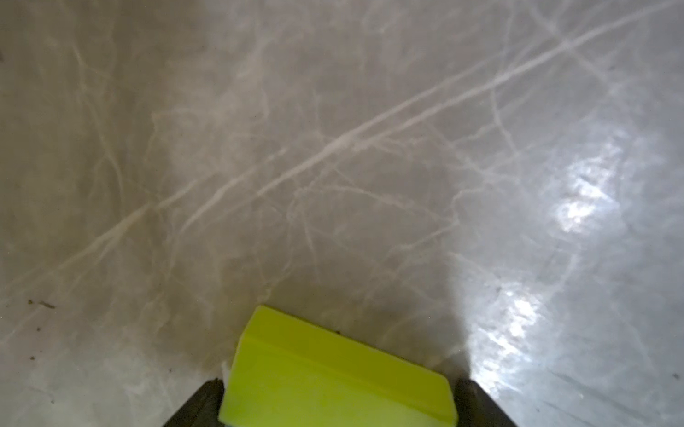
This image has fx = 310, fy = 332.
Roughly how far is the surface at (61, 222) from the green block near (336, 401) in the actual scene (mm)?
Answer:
Straight line: 95 mm.
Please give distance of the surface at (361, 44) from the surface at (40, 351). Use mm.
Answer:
Roughly 145 mm.
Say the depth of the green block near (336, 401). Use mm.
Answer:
The camera is 82 mm from the green block near (336, 401).
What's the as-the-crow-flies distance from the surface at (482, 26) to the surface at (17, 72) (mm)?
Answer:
Around 117 mm, point to point.
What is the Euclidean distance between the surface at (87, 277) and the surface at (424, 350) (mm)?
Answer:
Just about 109 mm.
